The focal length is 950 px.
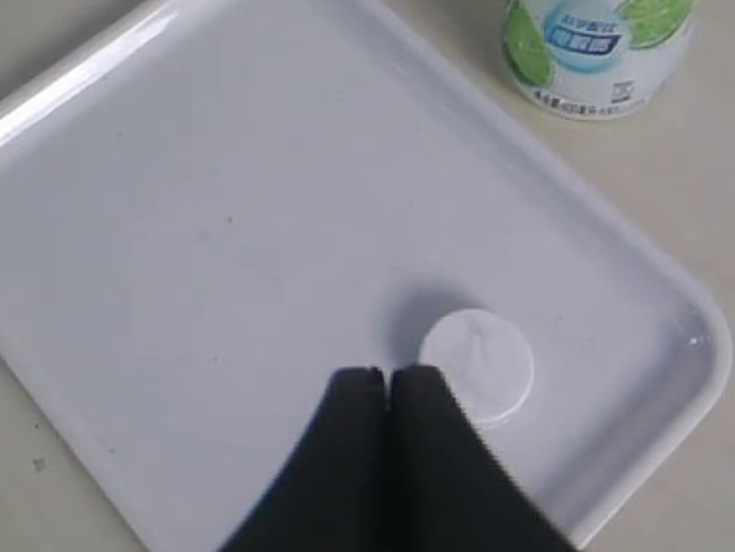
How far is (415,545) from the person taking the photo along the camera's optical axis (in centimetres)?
8.6

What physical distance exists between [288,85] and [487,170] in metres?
0.088

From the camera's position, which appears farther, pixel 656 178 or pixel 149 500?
pixel 656 178

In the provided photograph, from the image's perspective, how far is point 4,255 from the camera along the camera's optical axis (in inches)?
14.11

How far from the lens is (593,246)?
1.160 feet

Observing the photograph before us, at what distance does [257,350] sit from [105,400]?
0.055 metres

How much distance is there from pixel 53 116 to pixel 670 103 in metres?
0.247

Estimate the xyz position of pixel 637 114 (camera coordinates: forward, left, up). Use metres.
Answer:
(0.374, -0.108, 0.064)

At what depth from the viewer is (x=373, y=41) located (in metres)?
0.385

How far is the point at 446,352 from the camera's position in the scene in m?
0.335

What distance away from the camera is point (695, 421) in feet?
1.066

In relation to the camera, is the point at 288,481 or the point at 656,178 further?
the point at 656,178

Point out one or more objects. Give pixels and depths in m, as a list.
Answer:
- cap (475, 363): 0.334 m
- tray (149, 234): 0.360 m

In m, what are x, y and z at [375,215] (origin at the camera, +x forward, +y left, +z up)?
(0.360, -0.003, 0.023)

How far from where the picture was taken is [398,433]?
3.96 inches

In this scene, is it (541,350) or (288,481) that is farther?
(541,350)

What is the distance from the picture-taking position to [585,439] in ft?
1.086

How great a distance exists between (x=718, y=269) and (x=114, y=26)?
255mm
